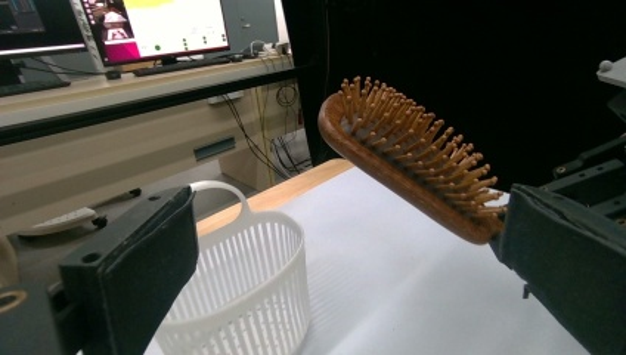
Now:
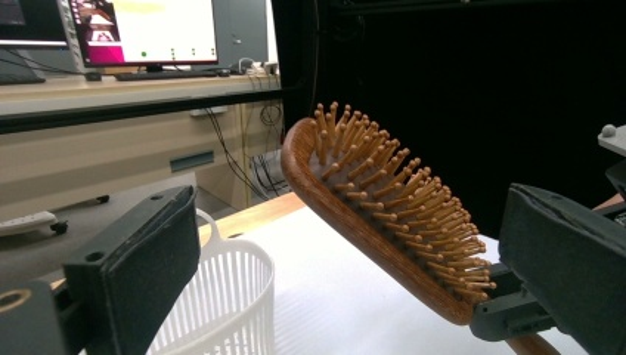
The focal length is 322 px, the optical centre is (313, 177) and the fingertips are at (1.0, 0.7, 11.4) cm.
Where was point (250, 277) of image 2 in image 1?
[281, 244]
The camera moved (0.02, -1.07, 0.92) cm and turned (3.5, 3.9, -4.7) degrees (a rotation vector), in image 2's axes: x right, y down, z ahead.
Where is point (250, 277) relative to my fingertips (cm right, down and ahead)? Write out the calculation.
Match in image 1: (281, 244)
Lens distortion: small
Corrected for the turn = (281, 244) rotated by (-3.5, -3.9, 4.7) degrees = (252, 262)
Shift in y = 262 - 277 = -15 px
Pixels from centre = 262 - 177 = 85 px
Depth = (focal length * move down - pixels from centre * move ahead) / shift = (322 * (-1.07) - 85 * 0.92) / (-15) = (-344.54 - 78.2) / (-15) = -422.74 / (-15) = 28.2 cm
Right of the camera = (x - centre x) * depth / focal length = (250 - 313) * 28.2 / 322 = -5.5 cm
Down from the camera = (y - centre y) * depth / focal length = (277 - 177) * 28.2 / 322 = 8.8 cm
Offset = (right, down, depth) - fingertips = (-5.5, 8.8, 28.2) - (1.0, 0.7, 11.4) = (-6.5, 8.1, 16.8) cm
Would closing now pinch that exact spot? no
